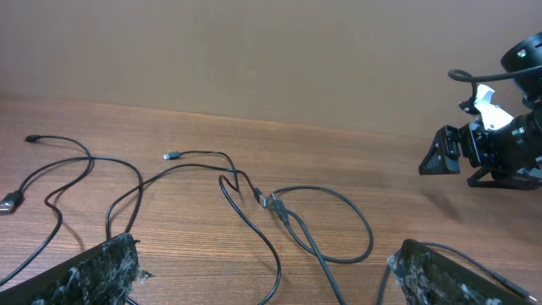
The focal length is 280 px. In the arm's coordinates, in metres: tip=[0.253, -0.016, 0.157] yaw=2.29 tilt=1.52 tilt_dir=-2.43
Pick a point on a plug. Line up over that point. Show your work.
Plug: at (12, 200)
Where the gripper would land: below the picture
Gap right in the picture ≈ -0.272 m
Gap up in the picture ≈ 0.176 m
Picture right, in the arm's axes = (cos(yaw), sin(yaw)) = (cos(2.29), sin(2.29)) = (-0.659, 0.752)
Picture up, in the arm's axes = (-sin(yaw), cos(yaw)) = (-0.752, -0.659)
Move = gap right × picture right + gap up × picture up = -0.272 × (-0.659, 0.752) + 0.176 × (-0.752, -0.659) = (0.047, -0.321) m
New position = tip + move = (0.253, -0.016) + (0.047, -0.321) = (0.300, -0.337) m
Length of the move = √(0.047² + (-0.321)²) = 0.324 m
Lined up already (within 0.02 m)? 0.324 ≥ 0.02, so no
